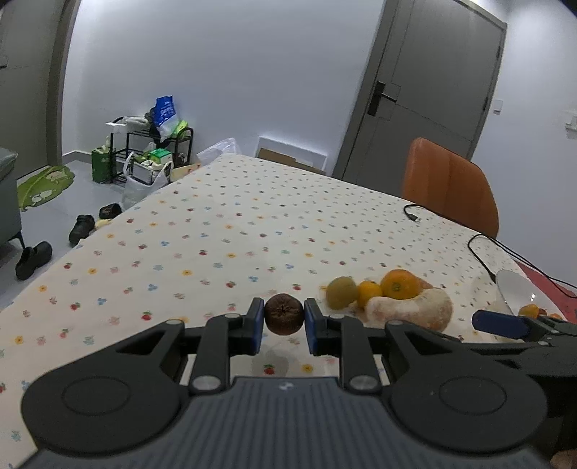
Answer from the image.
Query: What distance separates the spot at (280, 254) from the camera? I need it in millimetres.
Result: Depth: 269 mm.
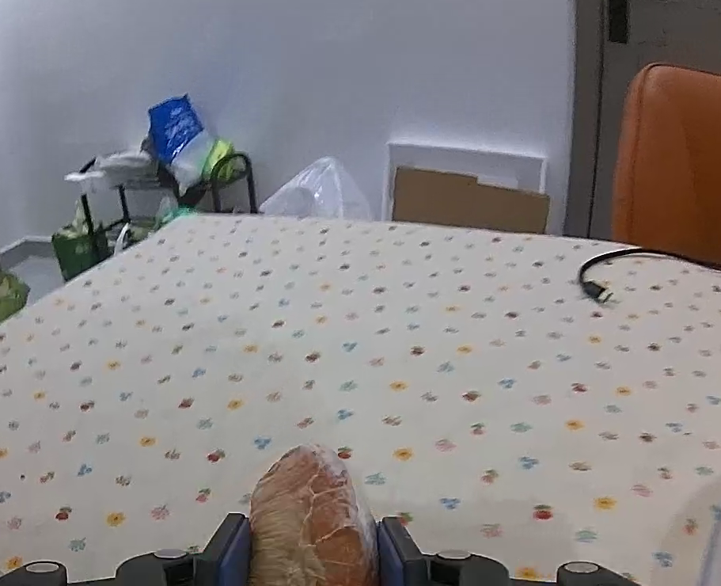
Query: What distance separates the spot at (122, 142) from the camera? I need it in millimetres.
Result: Depth: 2095 mm.
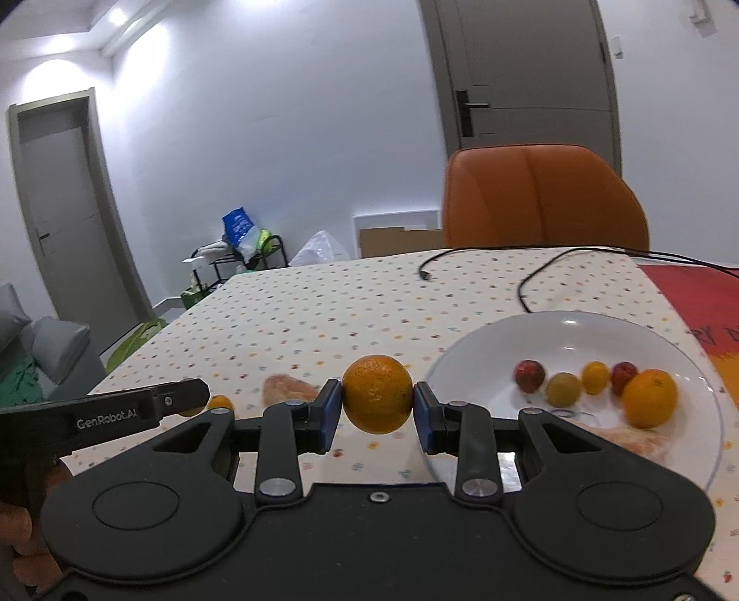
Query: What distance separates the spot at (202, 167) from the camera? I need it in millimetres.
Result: Depth: 1897 mm.
